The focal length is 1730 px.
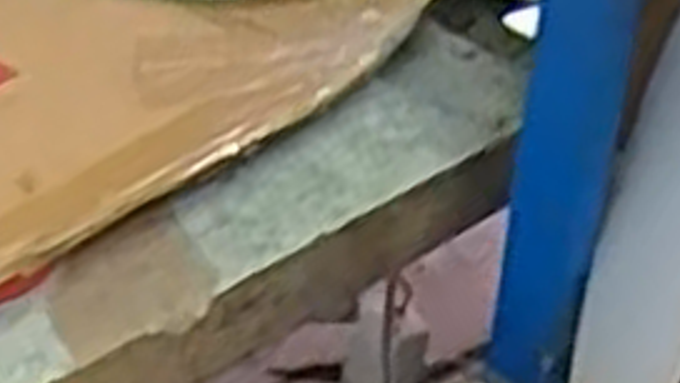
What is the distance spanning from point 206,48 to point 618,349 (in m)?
0.200

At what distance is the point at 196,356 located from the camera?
596 mm

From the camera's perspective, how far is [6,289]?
571mm

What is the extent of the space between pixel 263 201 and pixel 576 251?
115mm

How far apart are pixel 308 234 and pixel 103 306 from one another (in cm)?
7.8

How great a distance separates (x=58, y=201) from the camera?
0.592 metres

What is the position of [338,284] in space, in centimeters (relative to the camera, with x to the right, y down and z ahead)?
(0.0, 3.4, 64.6)

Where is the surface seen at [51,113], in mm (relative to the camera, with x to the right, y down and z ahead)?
(-104, -28, 632)

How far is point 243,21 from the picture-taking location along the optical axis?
26.94 inches

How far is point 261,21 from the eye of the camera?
0.683 meters

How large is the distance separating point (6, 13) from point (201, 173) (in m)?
0.123

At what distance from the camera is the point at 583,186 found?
591 millimetres

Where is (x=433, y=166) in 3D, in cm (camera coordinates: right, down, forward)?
(3.5, -0.9, 64.8)

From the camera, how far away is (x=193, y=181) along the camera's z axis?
0.624m

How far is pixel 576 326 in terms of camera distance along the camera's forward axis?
2.027 feet

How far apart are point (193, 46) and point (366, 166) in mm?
83

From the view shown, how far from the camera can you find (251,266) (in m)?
0.603

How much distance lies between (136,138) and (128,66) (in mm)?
44
